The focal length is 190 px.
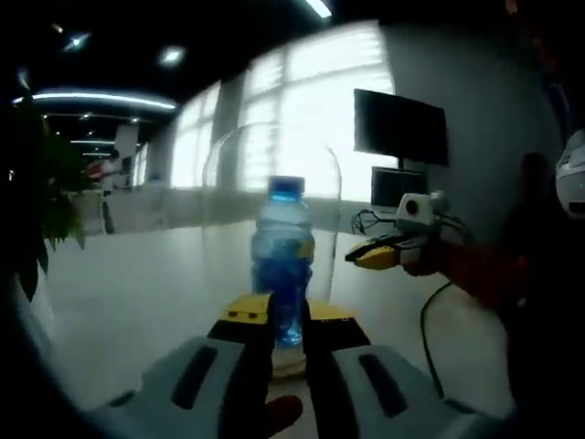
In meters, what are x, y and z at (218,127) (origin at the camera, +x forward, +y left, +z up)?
(2.391, 1.117, 1.205)

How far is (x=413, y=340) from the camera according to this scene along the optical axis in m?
0.206

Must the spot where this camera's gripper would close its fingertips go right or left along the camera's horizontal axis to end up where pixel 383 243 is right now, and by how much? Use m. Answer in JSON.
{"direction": "right", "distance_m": 0.150}

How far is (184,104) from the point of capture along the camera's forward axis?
3034mm

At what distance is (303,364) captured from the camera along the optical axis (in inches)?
7.04

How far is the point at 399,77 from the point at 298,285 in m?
1.680

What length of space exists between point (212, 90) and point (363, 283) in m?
3.395

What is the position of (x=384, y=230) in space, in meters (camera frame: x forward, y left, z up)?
(1.086, -0.530, -0.105)

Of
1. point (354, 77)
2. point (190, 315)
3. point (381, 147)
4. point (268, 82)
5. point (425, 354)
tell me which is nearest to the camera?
point (425, 354)

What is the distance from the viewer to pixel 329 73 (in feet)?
4.828

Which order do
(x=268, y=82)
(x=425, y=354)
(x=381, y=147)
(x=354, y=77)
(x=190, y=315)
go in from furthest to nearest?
(x=268, y=82)
(x=354, y=77)
(x=381, y=147)
(x=190, y=315)
(x=425, y=354)

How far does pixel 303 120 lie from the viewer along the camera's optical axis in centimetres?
166.1

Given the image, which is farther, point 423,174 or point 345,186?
point 345,186

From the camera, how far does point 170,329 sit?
0.200m

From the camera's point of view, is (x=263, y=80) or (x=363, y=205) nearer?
(x=363, y=205)

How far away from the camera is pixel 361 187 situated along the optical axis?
1411mm

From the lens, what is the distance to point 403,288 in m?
0.384

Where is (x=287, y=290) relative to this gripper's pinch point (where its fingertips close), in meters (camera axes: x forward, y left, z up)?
(0.061, 0.007, -0.028)

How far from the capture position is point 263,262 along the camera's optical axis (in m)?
0.187

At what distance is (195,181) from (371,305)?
120.61 inches

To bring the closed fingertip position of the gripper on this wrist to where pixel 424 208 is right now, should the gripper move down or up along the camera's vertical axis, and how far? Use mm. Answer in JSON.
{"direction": "up", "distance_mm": 57}

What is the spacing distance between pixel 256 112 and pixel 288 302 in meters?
2.239

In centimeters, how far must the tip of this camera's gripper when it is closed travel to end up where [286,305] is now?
8.0

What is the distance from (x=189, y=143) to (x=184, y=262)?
3160mm

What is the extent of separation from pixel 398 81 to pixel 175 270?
1.764 meters

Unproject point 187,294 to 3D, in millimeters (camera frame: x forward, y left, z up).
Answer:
(309, 212, -158)

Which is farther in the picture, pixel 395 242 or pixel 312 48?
pixel 312 48
